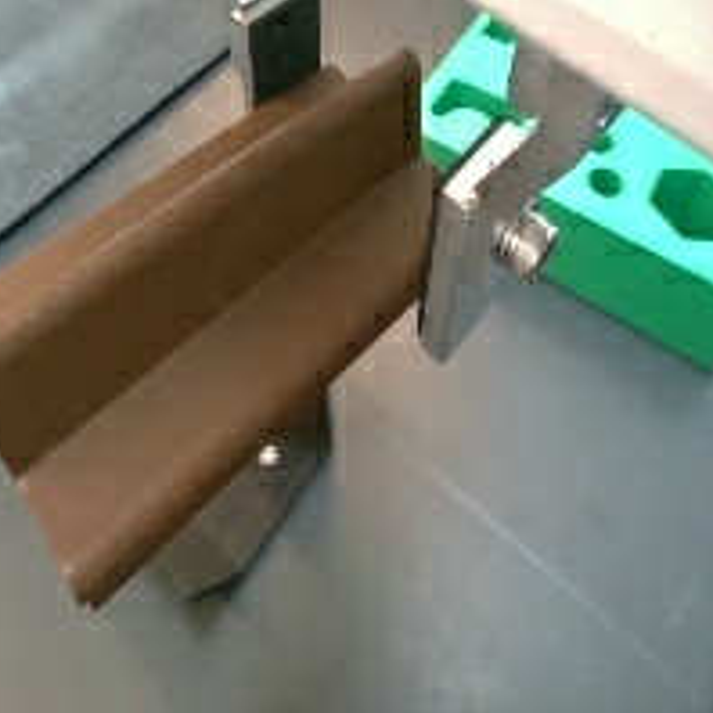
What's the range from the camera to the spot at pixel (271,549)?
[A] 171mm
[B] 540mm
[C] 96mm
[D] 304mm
D
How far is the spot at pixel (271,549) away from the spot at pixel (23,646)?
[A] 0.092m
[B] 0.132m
B
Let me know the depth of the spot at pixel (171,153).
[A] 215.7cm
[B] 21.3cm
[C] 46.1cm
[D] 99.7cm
C
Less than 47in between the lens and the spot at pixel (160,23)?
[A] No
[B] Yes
B
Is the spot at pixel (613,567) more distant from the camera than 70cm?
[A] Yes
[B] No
B
